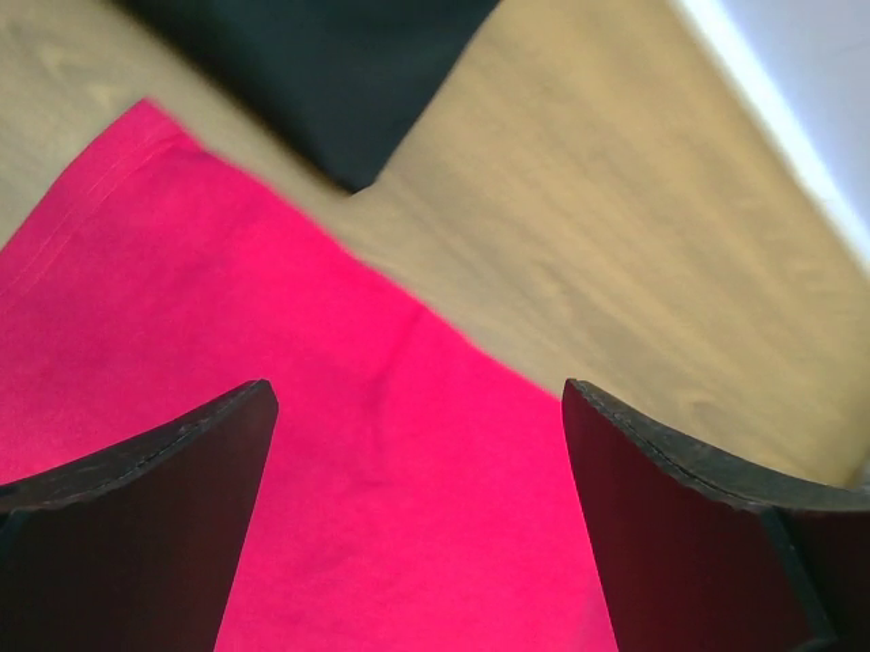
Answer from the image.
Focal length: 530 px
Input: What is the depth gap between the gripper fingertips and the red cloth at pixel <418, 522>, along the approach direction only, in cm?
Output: 3.5 cm
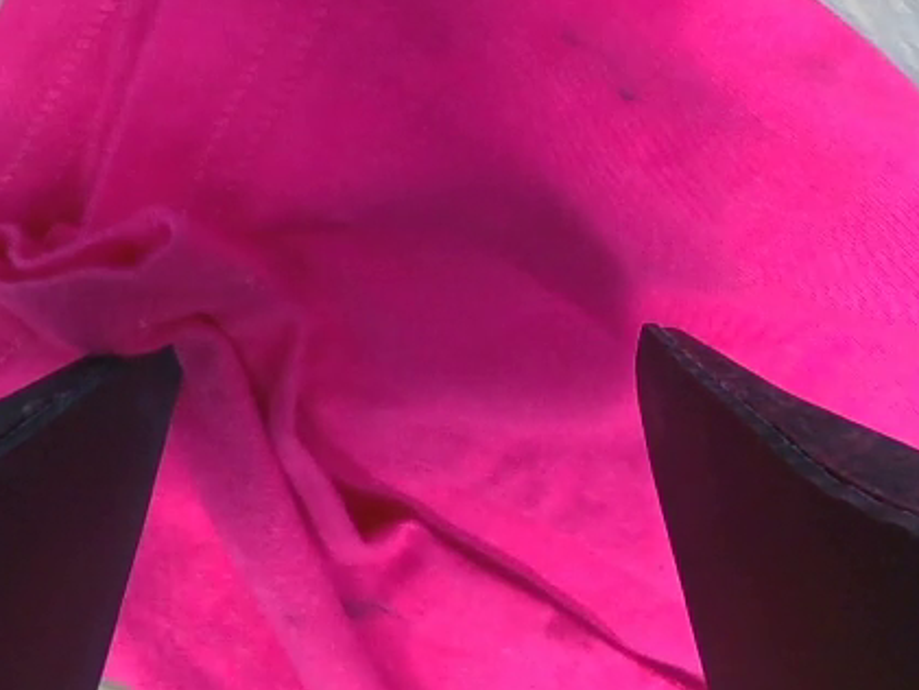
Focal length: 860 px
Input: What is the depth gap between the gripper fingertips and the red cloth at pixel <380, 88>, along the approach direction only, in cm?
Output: 2.4 cm
